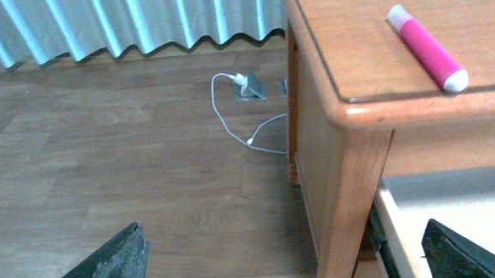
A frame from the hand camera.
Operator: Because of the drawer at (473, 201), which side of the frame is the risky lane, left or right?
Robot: Right
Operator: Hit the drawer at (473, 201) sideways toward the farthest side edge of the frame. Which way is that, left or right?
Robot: Left
